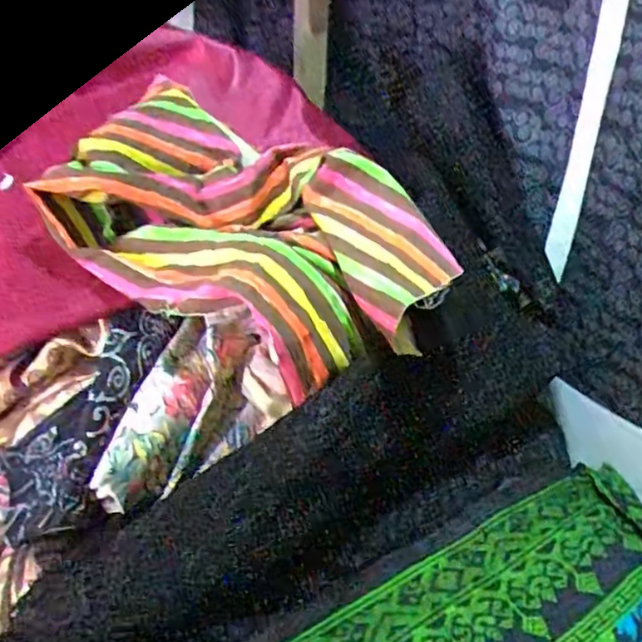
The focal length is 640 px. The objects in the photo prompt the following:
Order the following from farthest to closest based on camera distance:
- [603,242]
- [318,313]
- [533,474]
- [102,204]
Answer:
[603,242] → [533,474] → [102,204] → [318,313]

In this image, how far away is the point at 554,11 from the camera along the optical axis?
710 millimetres

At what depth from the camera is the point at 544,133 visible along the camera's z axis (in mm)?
770

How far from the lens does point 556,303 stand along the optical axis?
79.8 cm

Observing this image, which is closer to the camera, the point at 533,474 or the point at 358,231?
the point at 358,231

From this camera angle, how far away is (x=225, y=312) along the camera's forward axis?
21.35 inches

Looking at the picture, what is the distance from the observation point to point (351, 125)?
1075 mm

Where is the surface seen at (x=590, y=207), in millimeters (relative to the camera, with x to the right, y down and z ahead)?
(315, -132, 753)

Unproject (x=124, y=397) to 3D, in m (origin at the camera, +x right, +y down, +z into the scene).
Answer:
(-0.170, 0.066, 0.557)

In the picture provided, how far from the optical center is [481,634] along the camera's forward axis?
50.9cm

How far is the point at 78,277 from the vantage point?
0.574 m

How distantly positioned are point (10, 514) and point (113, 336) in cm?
17.7

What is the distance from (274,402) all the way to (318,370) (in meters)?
0.053

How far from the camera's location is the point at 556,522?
579 millimetres

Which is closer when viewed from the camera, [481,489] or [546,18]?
[481,489]

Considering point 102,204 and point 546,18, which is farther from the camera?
point 546,18

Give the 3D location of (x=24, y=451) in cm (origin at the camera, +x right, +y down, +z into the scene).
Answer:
(-26.1, 11.5, 56.9)

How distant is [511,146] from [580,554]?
1.560ft

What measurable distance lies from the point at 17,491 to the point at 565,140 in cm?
69.9

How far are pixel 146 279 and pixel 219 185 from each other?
10.8cm

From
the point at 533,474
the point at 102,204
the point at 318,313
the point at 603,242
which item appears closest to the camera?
the point at 318,313

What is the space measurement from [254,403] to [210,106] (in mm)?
355

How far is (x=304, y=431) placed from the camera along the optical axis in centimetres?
52.9
